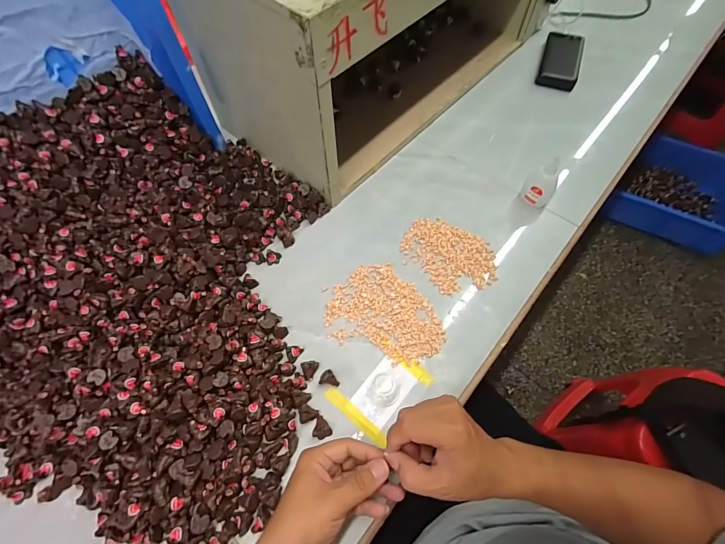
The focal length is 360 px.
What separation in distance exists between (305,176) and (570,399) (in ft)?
3.137

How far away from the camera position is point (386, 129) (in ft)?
2.106

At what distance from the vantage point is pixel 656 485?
356 mm

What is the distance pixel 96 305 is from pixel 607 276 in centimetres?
149.7

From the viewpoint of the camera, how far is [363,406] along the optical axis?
0.440 meters

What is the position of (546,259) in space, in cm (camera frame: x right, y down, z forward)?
(26.6, -1.8, 52.8)

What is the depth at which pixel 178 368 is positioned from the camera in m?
0.430

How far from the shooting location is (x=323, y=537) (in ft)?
1.042

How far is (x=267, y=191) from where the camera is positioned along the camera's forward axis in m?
0.586

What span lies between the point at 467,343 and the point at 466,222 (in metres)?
0.190

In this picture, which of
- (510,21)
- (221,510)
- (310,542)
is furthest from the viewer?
(510,21)

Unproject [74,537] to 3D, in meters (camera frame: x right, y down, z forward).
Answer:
(-0.302, 0.278, 0.382)

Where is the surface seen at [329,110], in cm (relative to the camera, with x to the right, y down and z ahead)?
(-3.9, -19.3, 43.5)

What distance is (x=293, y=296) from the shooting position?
51.3 cm

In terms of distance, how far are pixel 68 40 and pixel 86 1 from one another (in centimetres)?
5.6

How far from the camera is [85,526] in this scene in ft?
1.262

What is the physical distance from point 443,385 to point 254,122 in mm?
502

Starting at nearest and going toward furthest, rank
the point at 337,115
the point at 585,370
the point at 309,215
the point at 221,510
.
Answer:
the point at 221,510 < the point at 309,215 < the point at 337,115 < the point at 585,370

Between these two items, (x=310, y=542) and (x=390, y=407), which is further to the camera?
(x=390, y=407)

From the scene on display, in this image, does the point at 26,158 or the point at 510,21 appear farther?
the point at 510,21

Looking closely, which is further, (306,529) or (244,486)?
(244,486)

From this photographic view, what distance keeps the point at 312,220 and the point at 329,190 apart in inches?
2.10

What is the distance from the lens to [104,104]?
1.722 ft
